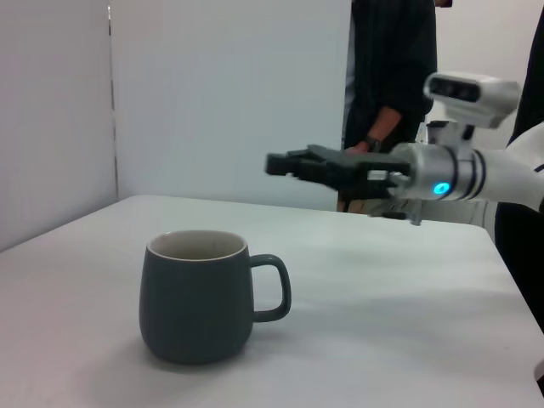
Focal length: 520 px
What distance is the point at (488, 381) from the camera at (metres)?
About 0.40m.

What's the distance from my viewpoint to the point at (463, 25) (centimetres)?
About 175cm.

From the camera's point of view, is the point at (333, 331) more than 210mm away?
Yep.

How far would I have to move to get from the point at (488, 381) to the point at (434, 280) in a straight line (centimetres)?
About 21cm.

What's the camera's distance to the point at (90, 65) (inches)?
About 33in.

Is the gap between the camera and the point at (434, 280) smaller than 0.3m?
Nope.

